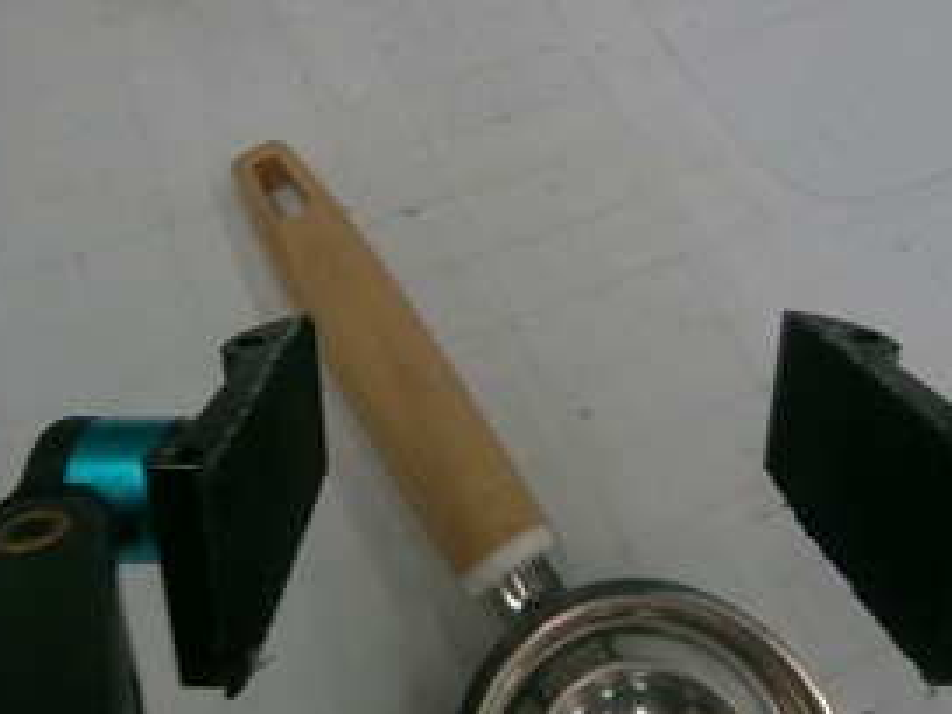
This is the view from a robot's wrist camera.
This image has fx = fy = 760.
How wide is the handle @ 456,477 from the gripper's point of view? No need to be exact. It measures about 2 cm.
camera to the handle @ 456,477 distance pls
No need to be exact. The camera is 15 cm from the handle @ 456,477.
Report the depth value at the scoop @ 631,670. No need to be exact. About 14 cm.
Estimate how far the scoop @ 631,670 lies from the handle @ 456,477 in the physical scene. No need to be exact. Estimated: 5 cm.
